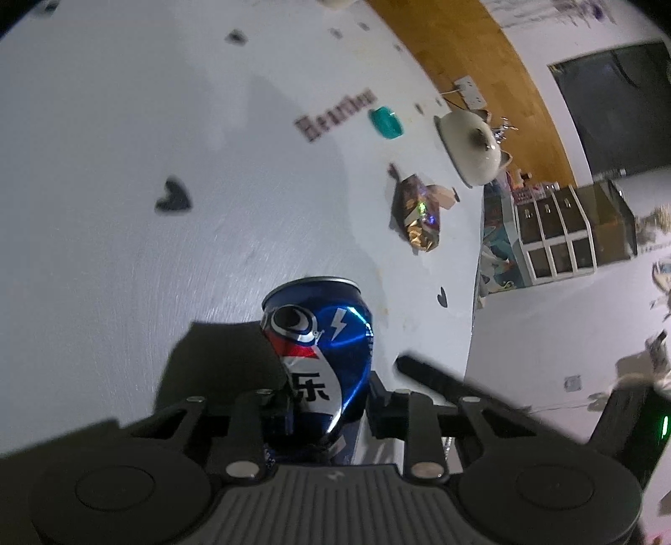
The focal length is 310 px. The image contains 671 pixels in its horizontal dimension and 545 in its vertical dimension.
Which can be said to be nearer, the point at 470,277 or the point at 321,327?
the point at 321,327

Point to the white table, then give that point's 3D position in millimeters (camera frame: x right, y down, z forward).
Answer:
(126, 176), at (-124, -76, 144)

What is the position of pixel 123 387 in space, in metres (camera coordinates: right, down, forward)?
(-0.107, 0.041, 0.128)

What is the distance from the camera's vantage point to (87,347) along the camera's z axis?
0.387ft

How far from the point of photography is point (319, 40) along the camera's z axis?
0.331 meters

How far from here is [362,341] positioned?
11.9 centimetres

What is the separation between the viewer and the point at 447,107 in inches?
28.54

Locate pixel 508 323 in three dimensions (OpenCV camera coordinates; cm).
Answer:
(67.3, 7.2, 107.9)

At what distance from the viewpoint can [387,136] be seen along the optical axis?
38.2 centimetres

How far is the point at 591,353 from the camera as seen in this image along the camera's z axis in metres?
0.742

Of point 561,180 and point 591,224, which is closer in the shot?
point 591,224

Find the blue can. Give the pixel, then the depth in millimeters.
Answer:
(323, 352), 113 millimeters

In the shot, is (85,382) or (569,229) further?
(569,229)

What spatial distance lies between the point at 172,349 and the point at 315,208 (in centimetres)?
16.3

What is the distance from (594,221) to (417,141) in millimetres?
867

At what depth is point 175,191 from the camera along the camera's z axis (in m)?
0.168

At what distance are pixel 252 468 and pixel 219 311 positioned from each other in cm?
13.2

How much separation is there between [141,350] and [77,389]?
4.3 cm

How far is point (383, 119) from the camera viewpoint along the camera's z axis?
0.367m
